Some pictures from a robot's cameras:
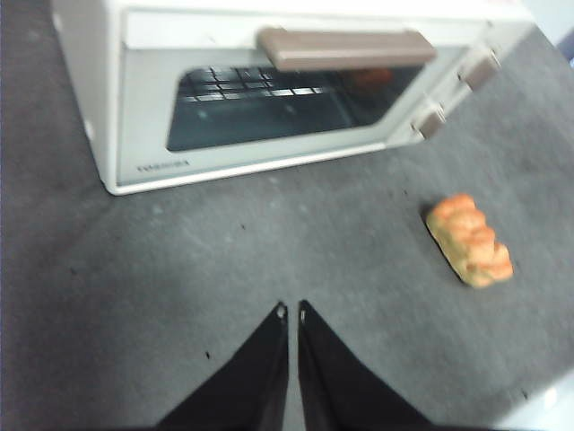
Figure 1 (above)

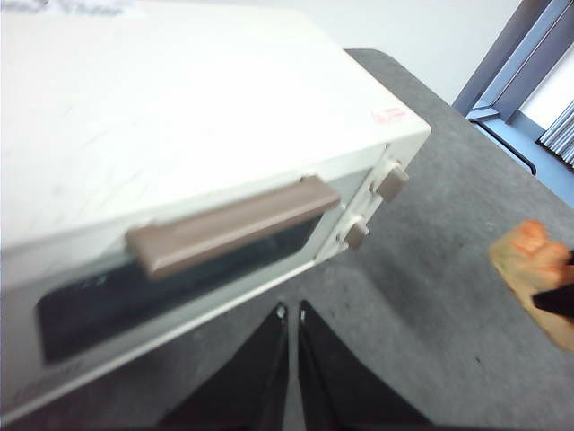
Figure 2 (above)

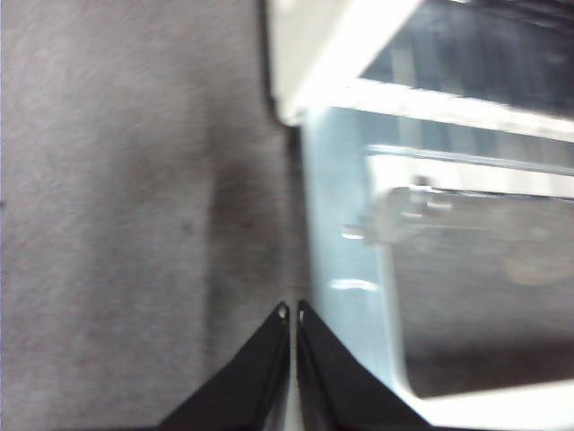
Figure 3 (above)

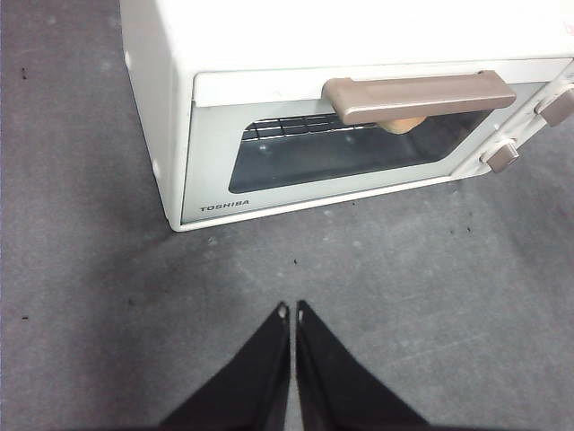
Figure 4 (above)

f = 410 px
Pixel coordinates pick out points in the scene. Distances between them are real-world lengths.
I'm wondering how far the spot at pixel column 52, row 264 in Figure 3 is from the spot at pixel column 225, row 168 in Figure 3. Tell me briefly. Just about 85 mm.
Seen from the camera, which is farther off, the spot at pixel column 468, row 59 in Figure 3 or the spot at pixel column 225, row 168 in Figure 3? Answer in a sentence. The spot at pixel column 468, row 59 in Figure 3 is the more distant one.
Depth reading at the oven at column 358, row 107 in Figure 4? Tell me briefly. Maybe 222 mm.
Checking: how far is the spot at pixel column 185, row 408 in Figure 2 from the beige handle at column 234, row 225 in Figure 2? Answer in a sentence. I'd say 154 mm.
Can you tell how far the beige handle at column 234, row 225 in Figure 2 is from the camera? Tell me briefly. Depth: 221 mm.
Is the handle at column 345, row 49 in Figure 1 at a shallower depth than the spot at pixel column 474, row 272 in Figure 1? yes
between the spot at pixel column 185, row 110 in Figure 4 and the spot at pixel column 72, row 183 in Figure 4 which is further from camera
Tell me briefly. the spot at pixel column 72, row 183 in Figure 4
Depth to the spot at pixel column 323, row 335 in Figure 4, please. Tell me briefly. Approximately 95 mm.
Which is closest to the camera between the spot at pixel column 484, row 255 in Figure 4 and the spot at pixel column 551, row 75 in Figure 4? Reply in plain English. Going with the spot at pixel column 551, row 75 in Figure 4.
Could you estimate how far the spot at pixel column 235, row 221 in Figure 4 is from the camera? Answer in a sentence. The spot at pixel column 235, row 221 in Figure 4 sits about 387 mm away.
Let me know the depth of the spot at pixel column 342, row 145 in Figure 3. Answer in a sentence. The camera is 198 mm from the spot at pixel column 342, row 145 in Figure 3.
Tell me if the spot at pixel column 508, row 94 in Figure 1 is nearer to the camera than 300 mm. no
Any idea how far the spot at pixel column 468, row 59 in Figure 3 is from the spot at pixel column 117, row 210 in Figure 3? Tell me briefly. About 230 mm.
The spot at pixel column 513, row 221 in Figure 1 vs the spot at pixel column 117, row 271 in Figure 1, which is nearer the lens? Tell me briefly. the spot at pixel column 117, row 271 in Figure 1
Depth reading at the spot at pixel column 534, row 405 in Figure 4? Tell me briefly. About 383 mm.
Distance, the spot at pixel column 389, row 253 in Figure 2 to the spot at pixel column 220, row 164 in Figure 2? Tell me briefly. About 366 mm, straight-line.
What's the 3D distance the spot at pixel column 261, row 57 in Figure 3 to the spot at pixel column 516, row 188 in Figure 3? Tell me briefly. About 180 mm, straight-line.
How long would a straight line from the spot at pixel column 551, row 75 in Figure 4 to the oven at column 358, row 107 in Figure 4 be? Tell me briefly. About 200 mm.
